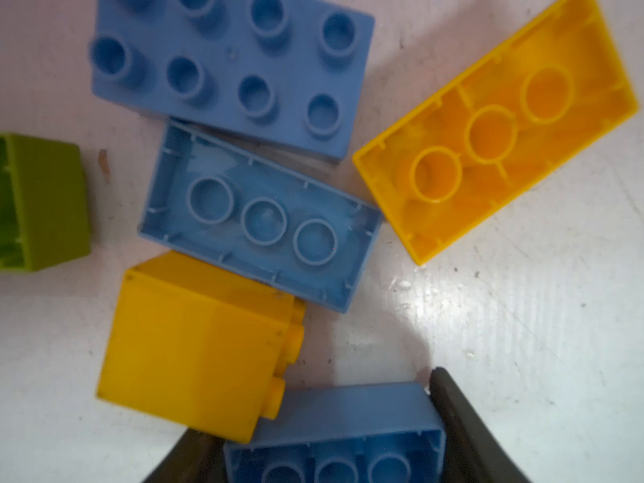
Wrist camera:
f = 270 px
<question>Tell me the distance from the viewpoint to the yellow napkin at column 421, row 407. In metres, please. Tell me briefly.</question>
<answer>I can't find the yellow napkin in this picture.</answer>
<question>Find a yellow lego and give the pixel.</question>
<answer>column 193, row 351</answer>
